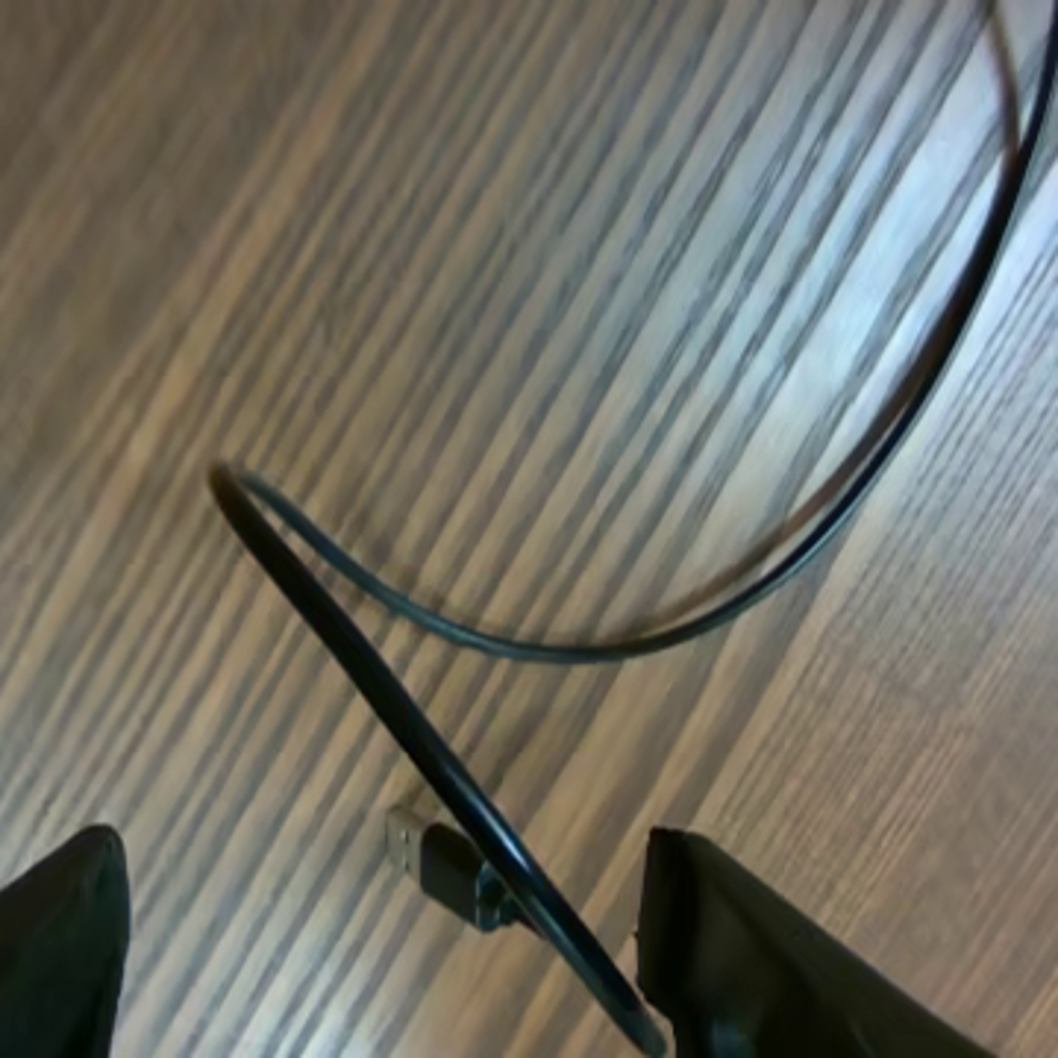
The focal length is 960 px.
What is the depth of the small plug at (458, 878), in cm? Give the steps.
Real size ≈ 3.1 cm
Endpoints: (390, 811), (505, 925)
Size in pixels = sqrt((505 - 390)^2 + (925 - 811)^2) = 162 px
Distance from the camera = focal length * real size / size in pixels = 960 * 3.1 / 162 = 18.4 cm
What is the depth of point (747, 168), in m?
0.190
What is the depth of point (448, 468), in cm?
18.6
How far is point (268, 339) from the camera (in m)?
0.175
